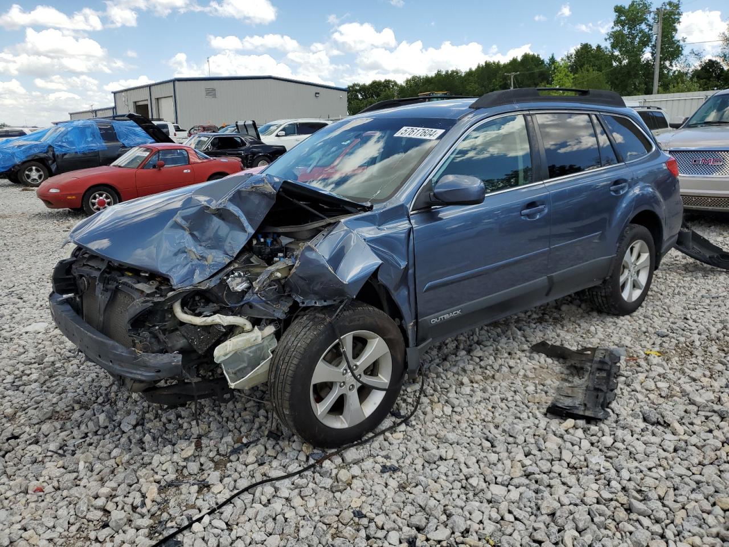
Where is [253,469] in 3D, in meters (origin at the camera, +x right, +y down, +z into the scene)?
(-0.58, 1.02, 2.92)

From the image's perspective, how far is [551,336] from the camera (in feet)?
14.9

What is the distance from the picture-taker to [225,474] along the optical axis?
9.46 ft

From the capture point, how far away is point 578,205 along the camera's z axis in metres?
4.03

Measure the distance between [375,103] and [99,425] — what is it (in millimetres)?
3070

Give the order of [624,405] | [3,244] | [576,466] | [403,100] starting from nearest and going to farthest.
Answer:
[576,466]
[624,405]
[403,100]
[3,244]

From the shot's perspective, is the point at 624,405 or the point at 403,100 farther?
the point at 403,100

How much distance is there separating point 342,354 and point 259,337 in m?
0.44

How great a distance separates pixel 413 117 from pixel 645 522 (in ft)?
8.66

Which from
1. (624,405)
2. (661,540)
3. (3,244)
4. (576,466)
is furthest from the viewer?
(3,244)

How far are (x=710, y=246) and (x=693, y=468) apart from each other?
4.11m

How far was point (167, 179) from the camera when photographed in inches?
436

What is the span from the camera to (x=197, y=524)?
2545 mm

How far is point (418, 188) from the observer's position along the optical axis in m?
3.21

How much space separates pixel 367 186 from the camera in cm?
336

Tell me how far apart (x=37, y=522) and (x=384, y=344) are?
6.04 ft

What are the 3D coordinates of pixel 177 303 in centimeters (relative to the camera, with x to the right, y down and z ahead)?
(-91, 15, 274)

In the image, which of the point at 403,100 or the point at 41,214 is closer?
the point at 403,100

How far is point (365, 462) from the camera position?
2.97 m

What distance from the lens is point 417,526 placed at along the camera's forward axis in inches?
99.8

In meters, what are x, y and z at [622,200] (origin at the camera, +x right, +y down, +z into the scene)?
(2.01, -0.57, 4.38)

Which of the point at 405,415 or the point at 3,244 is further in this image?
the point at 3,244

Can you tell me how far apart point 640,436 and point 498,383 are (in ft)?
3.05
